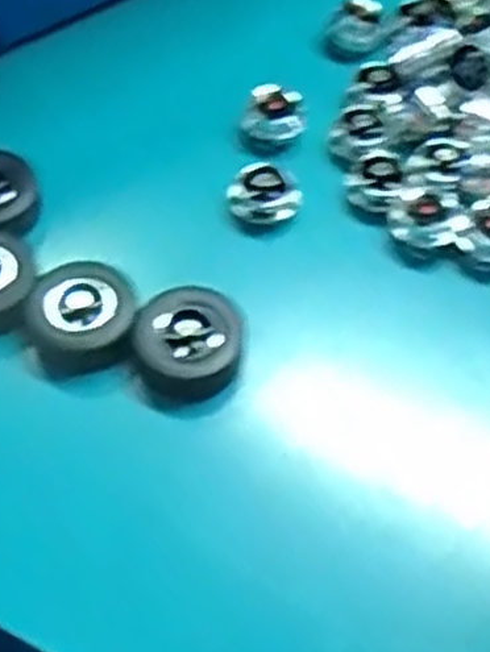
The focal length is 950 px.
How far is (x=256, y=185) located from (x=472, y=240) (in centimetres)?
8.5

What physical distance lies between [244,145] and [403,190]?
6.9 cm

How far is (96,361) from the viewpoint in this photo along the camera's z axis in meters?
0.334

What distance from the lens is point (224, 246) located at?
36.9cm

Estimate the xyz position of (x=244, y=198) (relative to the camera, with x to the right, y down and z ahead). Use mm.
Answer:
(0, -49, 366)

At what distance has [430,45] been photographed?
15.62 inches

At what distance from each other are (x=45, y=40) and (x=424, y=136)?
0.174 metres

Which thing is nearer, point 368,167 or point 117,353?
point 117,353

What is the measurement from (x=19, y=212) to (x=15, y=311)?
4.5 centimetres

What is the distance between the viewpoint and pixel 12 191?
14.31 inches

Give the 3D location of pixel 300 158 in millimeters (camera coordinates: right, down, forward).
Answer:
(23, -69, 387)

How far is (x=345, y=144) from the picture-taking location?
38.4cm

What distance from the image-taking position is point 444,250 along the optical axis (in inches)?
14.01

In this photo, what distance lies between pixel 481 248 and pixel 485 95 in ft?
0.229

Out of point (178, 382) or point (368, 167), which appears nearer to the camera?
point (178, 382)

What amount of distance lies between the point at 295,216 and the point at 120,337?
84mm

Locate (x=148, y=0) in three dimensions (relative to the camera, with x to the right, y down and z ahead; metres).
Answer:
(-0.045, -0.152, 0.443)

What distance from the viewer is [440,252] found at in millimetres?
356

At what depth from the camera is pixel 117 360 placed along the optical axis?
1.096 ft

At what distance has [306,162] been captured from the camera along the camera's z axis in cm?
38.5
